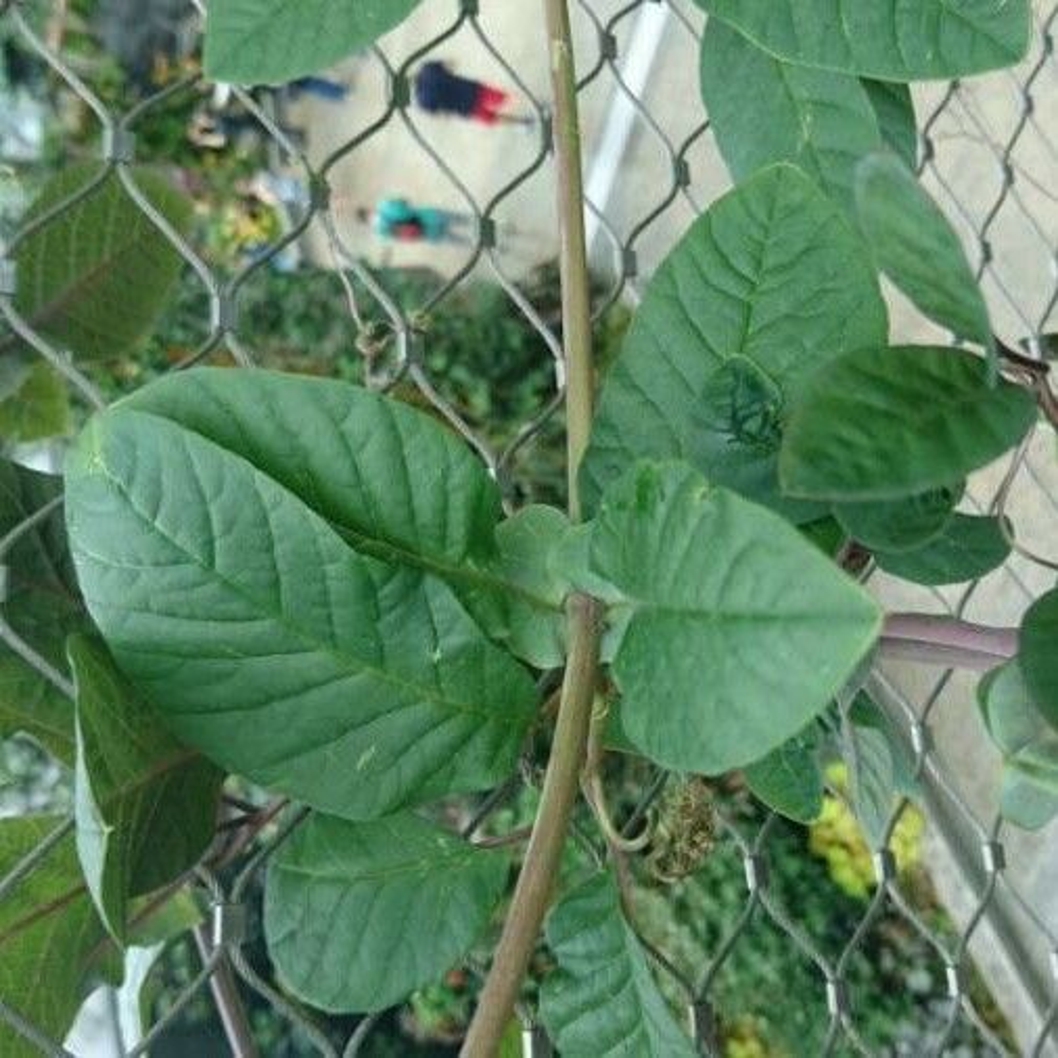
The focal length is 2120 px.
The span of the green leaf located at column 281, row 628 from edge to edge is 6 cm.
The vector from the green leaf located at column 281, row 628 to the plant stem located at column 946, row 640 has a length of 14 cm.
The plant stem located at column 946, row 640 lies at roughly 44 cm from the camera.
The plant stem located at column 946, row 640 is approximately 1 cm in width.
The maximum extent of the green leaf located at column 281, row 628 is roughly 10 cm.
